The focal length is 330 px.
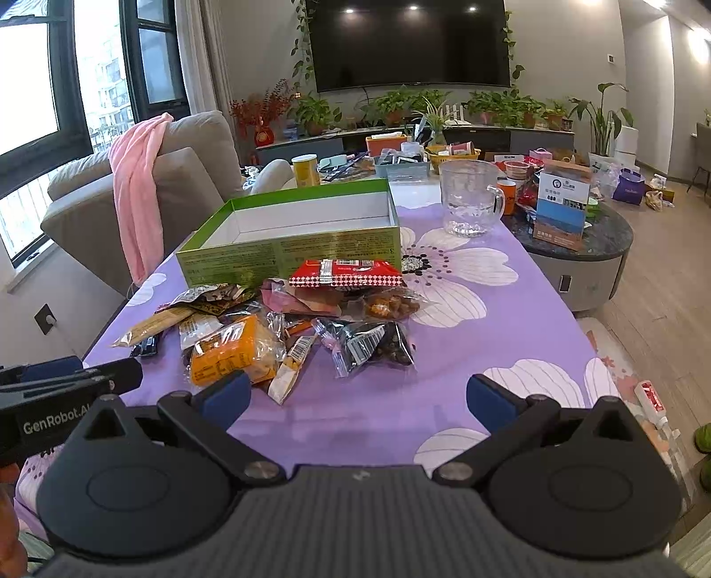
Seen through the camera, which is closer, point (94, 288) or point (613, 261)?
point (613, 261)

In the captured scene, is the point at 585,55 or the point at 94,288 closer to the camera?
the point at 94,288

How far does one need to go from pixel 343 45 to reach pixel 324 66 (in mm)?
237

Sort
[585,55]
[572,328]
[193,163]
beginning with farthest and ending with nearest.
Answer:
[585,55] → [193,163] → [572,328]

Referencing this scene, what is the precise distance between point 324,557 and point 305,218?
54.8 centimetres

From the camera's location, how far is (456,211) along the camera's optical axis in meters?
0.441

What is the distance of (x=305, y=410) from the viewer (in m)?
0.244

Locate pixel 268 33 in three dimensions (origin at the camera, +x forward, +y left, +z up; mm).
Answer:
(1923, 713, 2074)

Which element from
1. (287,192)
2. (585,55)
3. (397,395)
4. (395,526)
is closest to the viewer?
(395,526)

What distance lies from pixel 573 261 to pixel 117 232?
1198mm

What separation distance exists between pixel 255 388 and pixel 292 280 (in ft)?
0.321

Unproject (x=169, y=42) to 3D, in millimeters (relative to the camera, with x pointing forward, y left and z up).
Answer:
(1567, 1381, 1845)

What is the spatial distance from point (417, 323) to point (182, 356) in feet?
0.771

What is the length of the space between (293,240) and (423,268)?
16.0 centimetres

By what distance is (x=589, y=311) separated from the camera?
0.997 metres

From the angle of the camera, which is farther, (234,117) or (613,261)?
(234,117)

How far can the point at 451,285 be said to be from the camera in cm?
36.6

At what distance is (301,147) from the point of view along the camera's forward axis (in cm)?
232.0

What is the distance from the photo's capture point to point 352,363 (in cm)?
25.2

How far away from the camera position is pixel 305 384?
267 millimetres

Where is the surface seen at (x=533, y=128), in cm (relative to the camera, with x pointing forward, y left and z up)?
(218.7, -144.1, 137.6)

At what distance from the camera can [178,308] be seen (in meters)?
0.339

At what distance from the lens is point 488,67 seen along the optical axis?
6.762 feet
